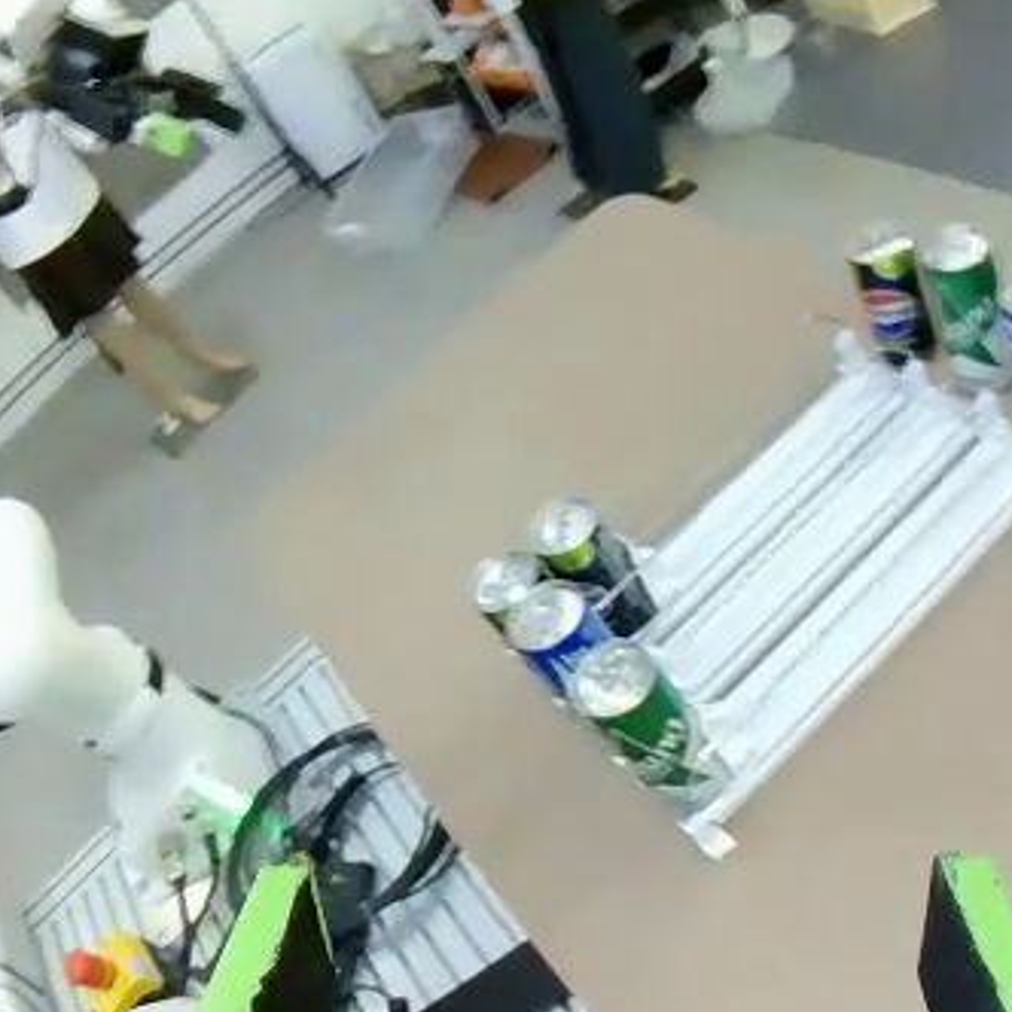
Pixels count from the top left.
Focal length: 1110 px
Operator: Can I get the width of the green can located at [620, 690]?
A. 24 millimetres
B. 46 millimetres
Robot: B
